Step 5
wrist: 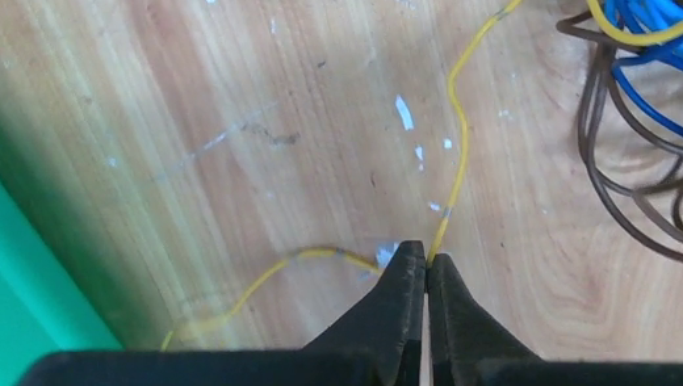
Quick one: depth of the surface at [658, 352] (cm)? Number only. 15.2
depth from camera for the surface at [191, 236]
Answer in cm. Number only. 17.3
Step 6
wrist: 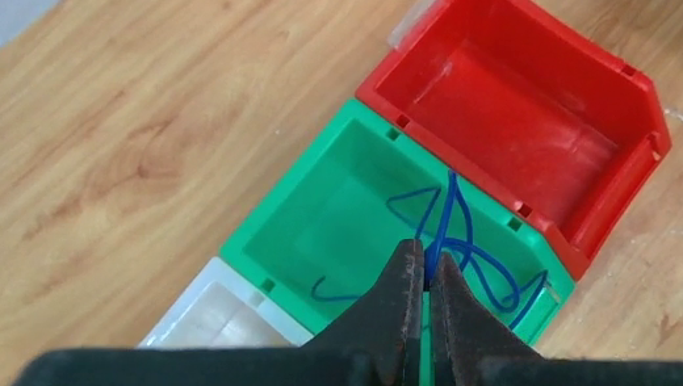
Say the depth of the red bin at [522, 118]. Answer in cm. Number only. 40.5
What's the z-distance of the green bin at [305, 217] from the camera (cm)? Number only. 38.9
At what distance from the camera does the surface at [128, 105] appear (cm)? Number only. 44.8
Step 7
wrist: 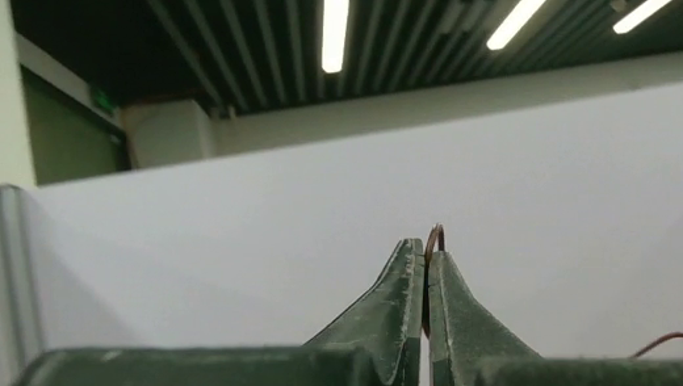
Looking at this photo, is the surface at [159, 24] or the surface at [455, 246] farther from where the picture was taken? surface at [159, 24]
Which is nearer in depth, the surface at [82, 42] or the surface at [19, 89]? surface at [19, 89]
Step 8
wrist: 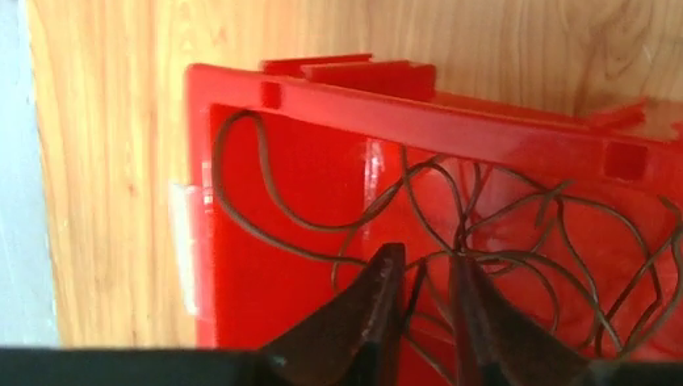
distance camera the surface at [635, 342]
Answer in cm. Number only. 17.3
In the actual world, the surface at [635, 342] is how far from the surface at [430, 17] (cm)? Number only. 13.1
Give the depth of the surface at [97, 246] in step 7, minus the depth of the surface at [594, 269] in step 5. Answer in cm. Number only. 60.6
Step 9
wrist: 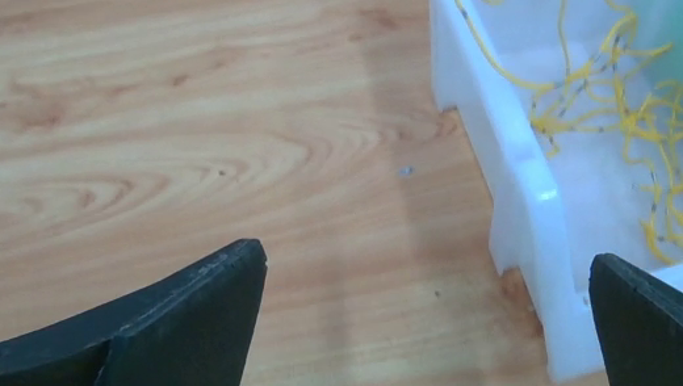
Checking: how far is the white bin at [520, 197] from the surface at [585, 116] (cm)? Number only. 11.8
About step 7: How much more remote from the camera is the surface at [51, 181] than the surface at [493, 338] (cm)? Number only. 289.0
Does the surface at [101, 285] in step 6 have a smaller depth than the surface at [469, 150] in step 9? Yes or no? No.
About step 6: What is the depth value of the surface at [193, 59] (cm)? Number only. 45.1
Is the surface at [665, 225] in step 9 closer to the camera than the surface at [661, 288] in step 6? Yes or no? Yes.
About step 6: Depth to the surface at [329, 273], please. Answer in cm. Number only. 39.7
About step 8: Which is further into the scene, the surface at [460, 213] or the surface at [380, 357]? surface at [460, 213]
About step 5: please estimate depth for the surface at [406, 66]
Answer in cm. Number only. 13.6
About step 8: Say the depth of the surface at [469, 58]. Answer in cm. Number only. 19.3
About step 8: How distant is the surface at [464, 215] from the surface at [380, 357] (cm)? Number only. 12.9
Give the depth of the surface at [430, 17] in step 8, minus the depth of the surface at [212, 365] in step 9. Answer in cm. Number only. 7.8
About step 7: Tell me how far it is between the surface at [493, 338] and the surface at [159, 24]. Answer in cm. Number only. 319.6
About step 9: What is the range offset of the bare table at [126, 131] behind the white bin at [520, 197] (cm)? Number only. 13.9
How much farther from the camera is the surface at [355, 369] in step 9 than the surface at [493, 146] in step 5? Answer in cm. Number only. 7.8
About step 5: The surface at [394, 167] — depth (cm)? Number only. 14.8
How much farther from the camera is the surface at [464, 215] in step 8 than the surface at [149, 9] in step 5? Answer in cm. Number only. 5.7
